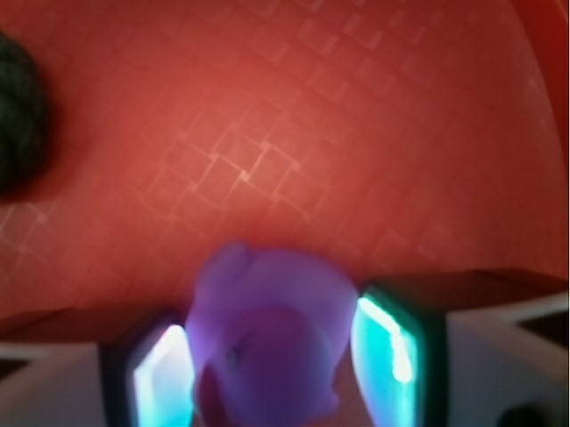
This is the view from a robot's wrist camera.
distance camera the spot at pixel x=27, y=225

6.7 cm, roughly.

How long would a straight line from the spot at pixel x=523, y=259 to the spot at pixel x=484, y=102 be?

4.3 cm or so.

What is the direct line distance between the spot at pixel x=50, y=193 and the spot at pixel x=89, y=227?

Close to 1.3 cm.

In three-dimensional space, how far apart are the spot at pixel x=363, y=48 and the spot at pixel x=67, y=277?

~9.3 cm

